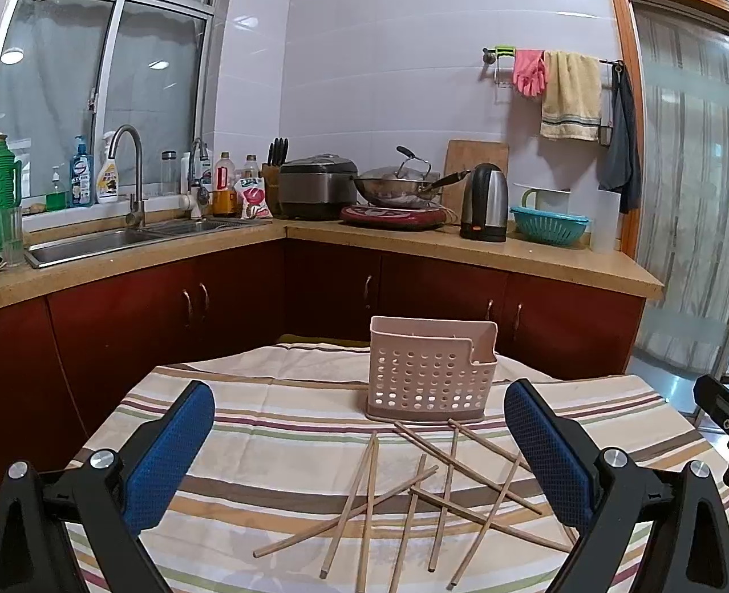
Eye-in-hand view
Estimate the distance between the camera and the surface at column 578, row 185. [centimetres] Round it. 113 centimeters
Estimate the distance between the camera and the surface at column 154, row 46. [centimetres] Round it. 114 centimeters
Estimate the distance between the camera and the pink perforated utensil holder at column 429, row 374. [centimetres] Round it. 47 centimeters
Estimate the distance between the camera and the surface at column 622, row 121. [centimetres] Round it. 90 centimeters
